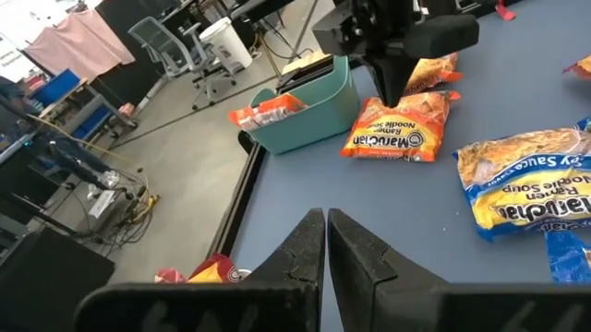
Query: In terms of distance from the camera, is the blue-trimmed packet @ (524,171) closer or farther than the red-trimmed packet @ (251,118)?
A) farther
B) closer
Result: B) closer
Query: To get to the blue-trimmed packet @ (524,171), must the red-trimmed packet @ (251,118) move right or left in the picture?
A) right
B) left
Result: A) right
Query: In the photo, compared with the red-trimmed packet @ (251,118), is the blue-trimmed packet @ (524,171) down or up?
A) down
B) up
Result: A) down
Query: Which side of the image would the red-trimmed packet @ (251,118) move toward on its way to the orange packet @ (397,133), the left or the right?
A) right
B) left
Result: A) right
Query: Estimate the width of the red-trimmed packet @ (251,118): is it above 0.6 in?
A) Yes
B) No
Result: A) Yes
